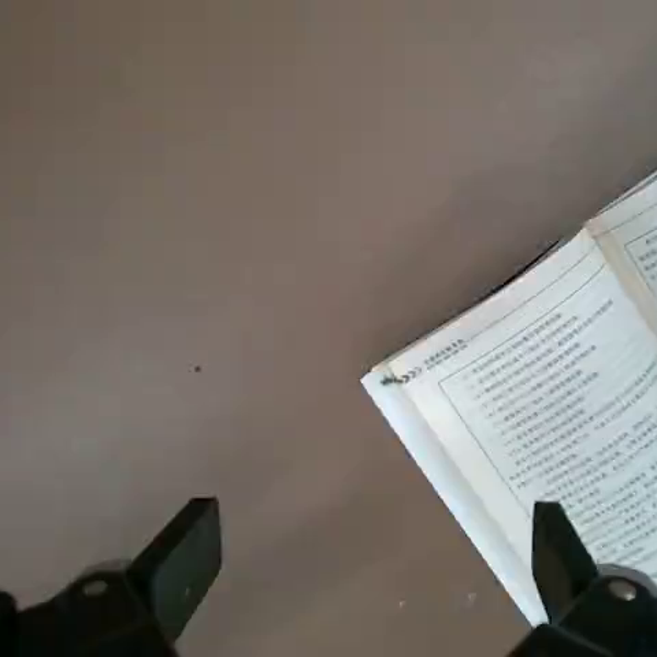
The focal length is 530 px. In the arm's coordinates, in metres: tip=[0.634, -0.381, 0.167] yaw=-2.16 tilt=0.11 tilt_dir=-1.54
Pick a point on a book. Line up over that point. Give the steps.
Book: pixel (623, 411)
Spot straight below the gripper: (372, 402)
Error right in the image ≈ 0.140 m
Error up in the image ≈ -0.001 m
Image right, in the arm's axes = (cos(yaw), sin(yaw)) = (cos(-2.16), sin(-2.16)) = (-0.556, -0.831)
Image up, in the arm's axes = (-sin(yaw), cos(yaw)) = (0.831, -0.556)
Move = error right · image right + error up · image up = 0.140 · (-0.556, -0.831) + (-0.001) · (0.831, -0.556) = (-0.079, -0.116) m
Goal = tip + move = (0.634, -0.381) + (-0.079, -0.116) = (0.555, -0.497) m
Length of the move = √((-0.079)² + (-0.116)²) = 0.140 m
Already lined up (within 0.02 m)? 0.140 ≥ 0.02, so no
